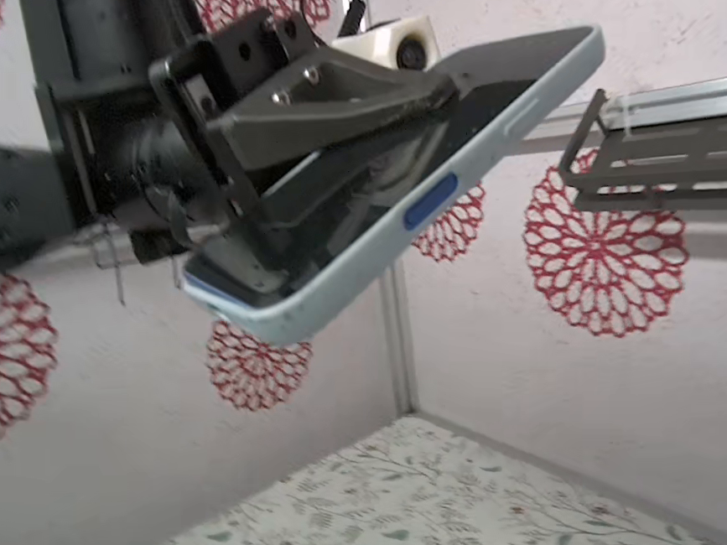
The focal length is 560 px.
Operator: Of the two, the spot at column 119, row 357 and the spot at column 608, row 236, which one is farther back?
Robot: the spot at column 119, row 357
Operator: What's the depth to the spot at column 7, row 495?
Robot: 27.0 inches
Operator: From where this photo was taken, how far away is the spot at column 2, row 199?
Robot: 10.5 inches
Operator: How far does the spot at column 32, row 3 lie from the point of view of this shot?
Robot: 10.6 inches
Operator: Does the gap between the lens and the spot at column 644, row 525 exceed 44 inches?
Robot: no
